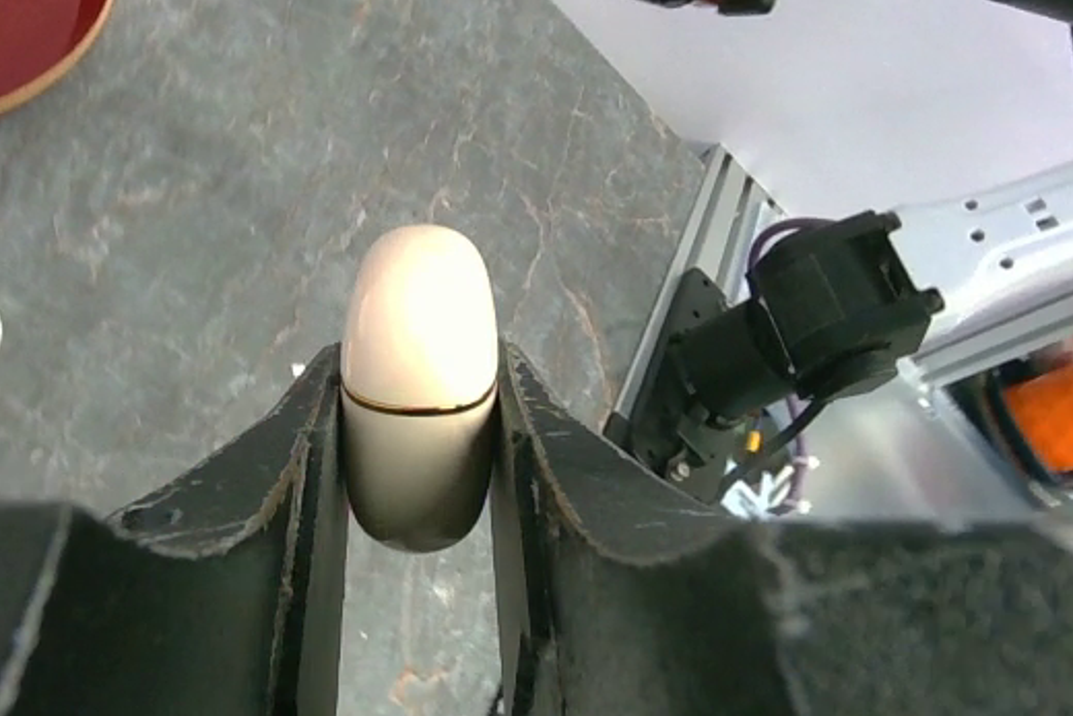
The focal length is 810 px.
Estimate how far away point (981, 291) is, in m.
0.40
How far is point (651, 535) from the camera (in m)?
0.07
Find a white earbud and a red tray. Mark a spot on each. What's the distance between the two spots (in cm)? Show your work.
White earbud: pixel (424, 331), depth ≈ 11.1 cm
Red tray: pixel (5, 1), depth ≈ 35.1 cm
Difference across the image ≈ 22.4 cm
Depth difference = 35.1 − 11.1 = 24.0 cm
Straight-line distance = √(difference across the image² + depth difference²) = √(22.4² + 24.0²) = 32.8 cm
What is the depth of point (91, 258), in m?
0.32
